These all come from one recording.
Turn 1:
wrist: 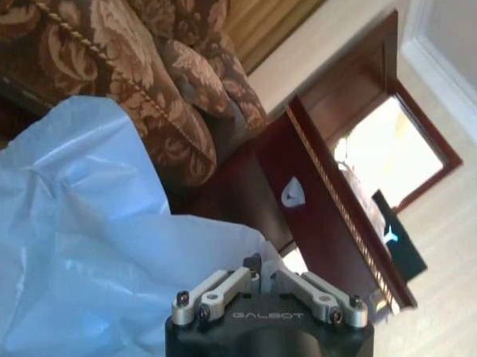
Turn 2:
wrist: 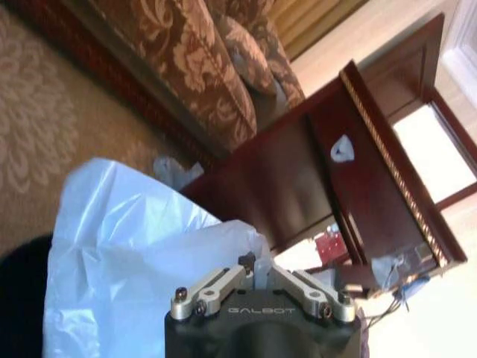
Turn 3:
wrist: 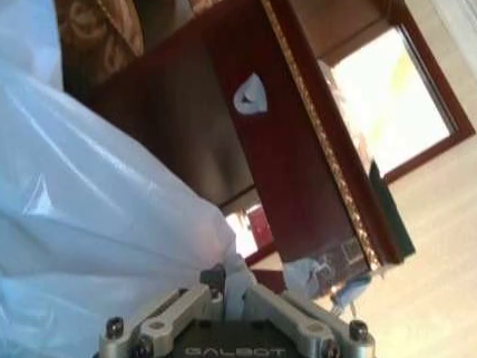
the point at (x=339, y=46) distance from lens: 3.28 metres
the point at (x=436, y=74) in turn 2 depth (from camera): 2.74 metres
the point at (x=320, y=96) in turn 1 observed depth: 2.64 metres
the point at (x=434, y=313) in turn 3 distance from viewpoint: 2.76 metres
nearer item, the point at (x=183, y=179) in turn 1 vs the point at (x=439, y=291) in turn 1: the point at (x=183, y=179) in turn 1
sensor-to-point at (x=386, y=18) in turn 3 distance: 3.27 metres
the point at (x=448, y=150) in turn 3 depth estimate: 2.99 metres
